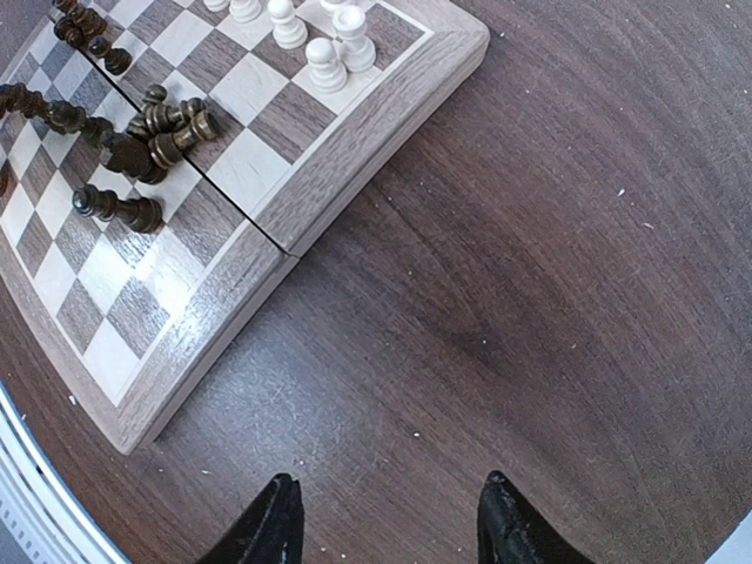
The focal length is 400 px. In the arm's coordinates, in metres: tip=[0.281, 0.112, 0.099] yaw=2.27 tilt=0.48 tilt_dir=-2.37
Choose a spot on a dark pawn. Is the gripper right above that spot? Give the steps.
Dark pawn: at (139, 214)
Where the gripper would land: (395, 406)
Error right in the picture ≈ -0.110 m
Error up in the picture ≈ 0.090 m
Picture right, in the arm's axes = (cos(yaw), sin(yaw)) = (cos(2.27), sin(2.27)) = (-0.644, 0.765)
Picture up, in the arm's axes = (-sin(yaw), cos(yaw)) = (-0.765, -0.644)
Move = error right × picture right + error up × picture up = -0.110 × (-0.644, 0.765) + 0.090 × (-0.765, -0.644) = (0.002, -0.142) m
New position = tip + move = (0.281, 0.112) + (0.002, -0.142) = (0.283, -0.030) m
Distance to move = √(0.002² + (-0.142)²) = 0.142 m
Lined up (within 0.02 m)? 0.142 ≥ 0.02, so no
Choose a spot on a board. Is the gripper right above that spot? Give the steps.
Board: at (132, 314)
Where the gripper would land: (395, 406)
Error right in the picture ≈ -0.125 m
Error up in the picture ≈ 0.045 m
Picture right, in the arm's axes = (cos(yaw), sin(yaw)) = (cos(2.27), sin(2.27)) = (-0.644, 0.765)
Picture up, in the arm's axes = (-sin(yaw), cos(yaw)) = (-0.765, -0.644)
Move = error right × picture right + error up × picture up = -0.125 × (-0.644, 0.765) + 0.045 × (-0.765, -0.644) = (0.046, -0.125) m
New position = tip + move = (0.281, 0.112) + (0.046, -0.125) = (0.327, -0.013) m
Distance to move = √(0.046² + (-0.125)²) = 0.133 m
Lined up (within 0.02 m)? 0.133 ≥ 0.02, so no
